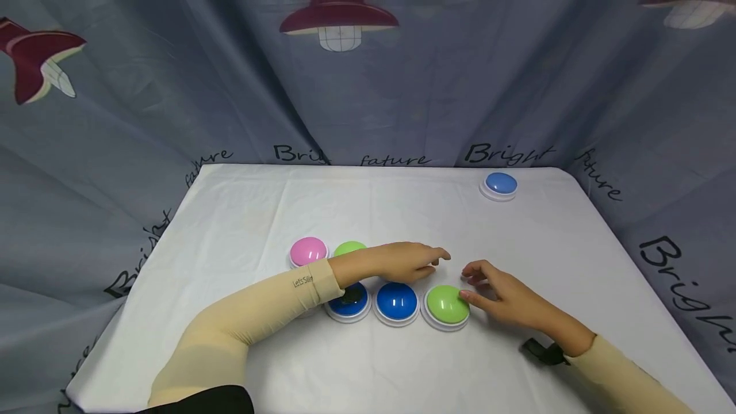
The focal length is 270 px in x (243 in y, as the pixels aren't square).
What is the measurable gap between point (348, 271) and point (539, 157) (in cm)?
65.1

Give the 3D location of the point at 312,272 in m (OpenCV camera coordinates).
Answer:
(-0.068, 0.103, 0.388)

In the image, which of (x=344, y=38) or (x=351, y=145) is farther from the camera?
(x=351, y=145)

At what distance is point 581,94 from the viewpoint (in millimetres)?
609

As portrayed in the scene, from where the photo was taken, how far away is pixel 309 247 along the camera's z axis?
0.559m

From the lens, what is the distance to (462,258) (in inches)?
22.10

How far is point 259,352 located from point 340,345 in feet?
0.454

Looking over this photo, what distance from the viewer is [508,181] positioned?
27.14 inches

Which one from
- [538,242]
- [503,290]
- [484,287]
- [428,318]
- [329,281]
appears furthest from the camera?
[538,242]

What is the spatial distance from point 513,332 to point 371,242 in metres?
0.307

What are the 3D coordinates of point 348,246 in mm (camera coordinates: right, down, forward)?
(-23, 92, 575)

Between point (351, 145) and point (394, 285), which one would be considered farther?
point (351, 145)

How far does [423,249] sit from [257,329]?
0.282 m

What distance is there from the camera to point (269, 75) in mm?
539

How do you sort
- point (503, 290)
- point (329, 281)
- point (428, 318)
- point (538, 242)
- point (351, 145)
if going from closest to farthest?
1. point (329, 281)
2. point (503, 290)
3. point (428, 318)
4. point (538, 242)
5. point (351, 145)

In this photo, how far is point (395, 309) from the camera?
0.490 meters

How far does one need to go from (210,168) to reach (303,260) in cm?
43.8

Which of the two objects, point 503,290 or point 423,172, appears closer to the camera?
point 503,290

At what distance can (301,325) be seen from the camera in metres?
0.491

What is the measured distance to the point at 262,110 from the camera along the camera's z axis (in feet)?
2.047

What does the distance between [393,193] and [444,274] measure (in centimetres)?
25.0

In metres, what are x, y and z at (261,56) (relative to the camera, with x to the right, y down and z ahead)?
(-0.182, -0.312, 0.507)

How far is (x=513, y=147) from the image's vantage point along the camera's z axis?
0.710 m
